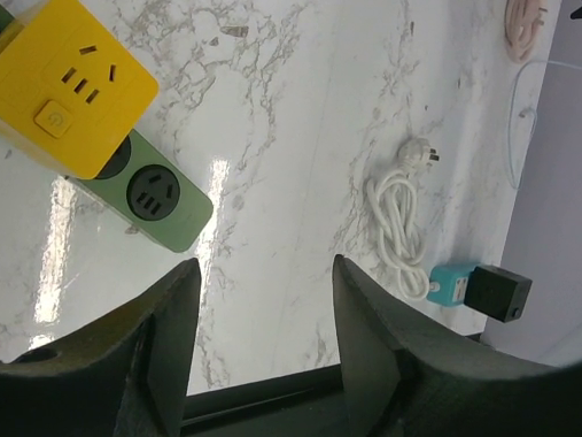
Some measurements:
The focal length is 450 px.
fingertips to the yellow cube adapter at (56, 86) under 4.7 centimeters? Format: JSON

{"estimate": false}

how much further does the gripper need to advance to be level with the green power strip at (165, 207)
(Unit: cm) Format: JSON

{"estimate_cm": 11.0}

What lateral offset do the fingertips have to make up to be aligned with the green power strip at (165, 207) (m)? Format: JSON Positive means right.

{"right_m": -0.067}

